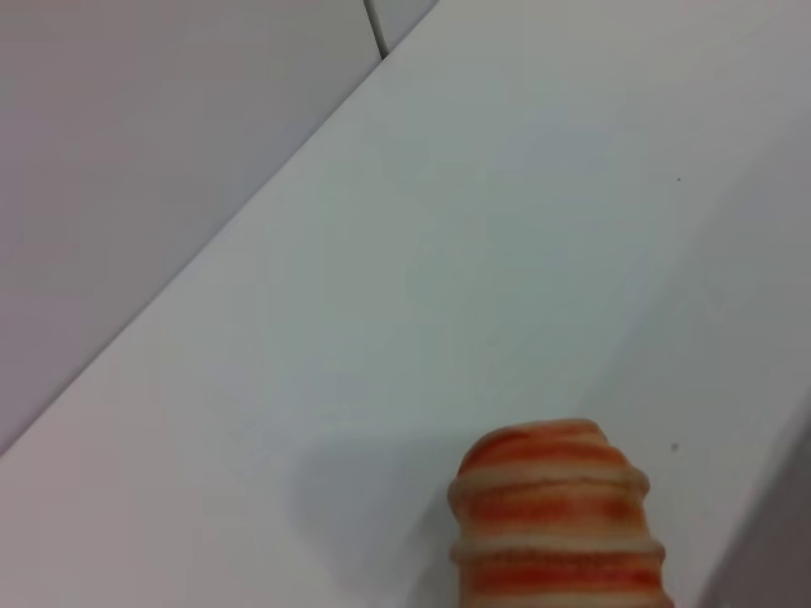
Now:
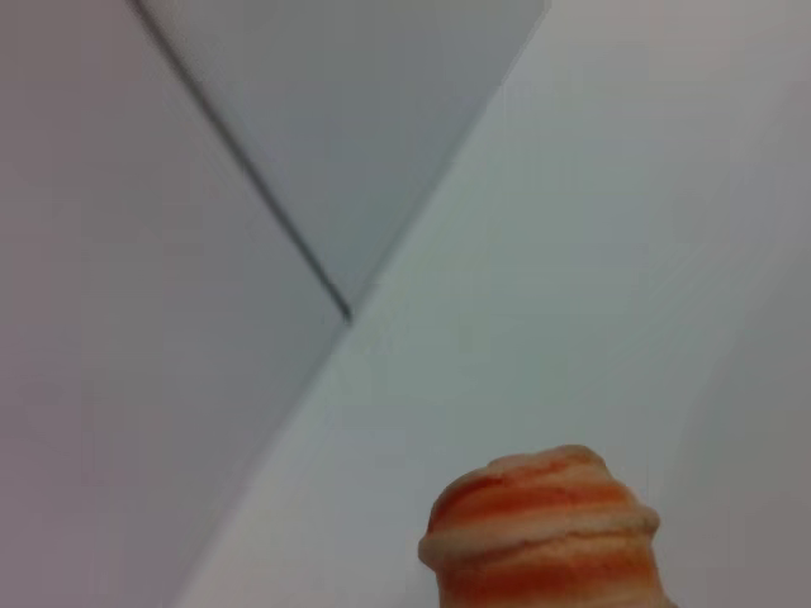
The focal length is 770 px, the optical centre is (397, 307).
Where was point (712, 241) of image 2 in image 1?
[779, 32]
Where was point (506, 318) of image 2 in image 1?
[546, 82]
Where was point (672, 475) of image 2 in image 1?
[688, 250]
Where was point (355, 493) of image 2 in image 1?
[360, 230]
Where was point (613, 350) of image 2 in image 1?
[654, 126]
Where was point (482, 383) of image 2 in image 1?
[509, 142]
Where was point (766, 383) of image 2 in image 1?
[804, 175]
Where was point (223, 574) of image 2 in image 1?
[215, 286]
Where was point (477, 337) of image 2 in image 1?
[511, 98]
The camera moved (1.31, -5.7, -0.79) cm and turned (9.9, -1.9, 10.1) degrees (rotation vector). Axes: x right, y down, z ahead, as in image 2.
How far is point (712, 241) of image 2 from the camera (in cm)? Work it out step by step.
In image 1: (779, 32)
Lens distortion: small
Corrected for the turn = (779, 32) rotated by (-9.9, 1.9, -10.1) degrees = (749, 110)
Disparity in y = 110 − 241 = -131 px
Pixels from centre = 110 − 307 = -197 px
Depth = (focal length × move down − pixels from centre × move ahead) ÷ disparity = (770 × (-5.7) − (-197) × (-0.79)) ÷ (-131) = (-4389 − 155.63) ÷ (-131) = -4544.63 ÷ (-131) = 34.7 cm
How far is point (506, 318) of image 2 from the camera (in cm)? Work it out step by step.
In image 1: (546, 82)
Lens distortion: small
Corrected for the turn = (546, 82) rotated by (-9.9, 1.9, -10.1) degrees = (537, 195)
Disparity in y = 195 − 318 = -123 px
Pixels from centre = 195 − 307 = -112 px
Depth = (focal length × move down − pixels from centre × move ahead) ÷ disparity = (770 × (-5.7) − (-112) × (-0.79)) ÷ (-123) = (-4389 − 88.48) ÷ (-123) = -4477.48 ÷ (-123) = 36.4 cm
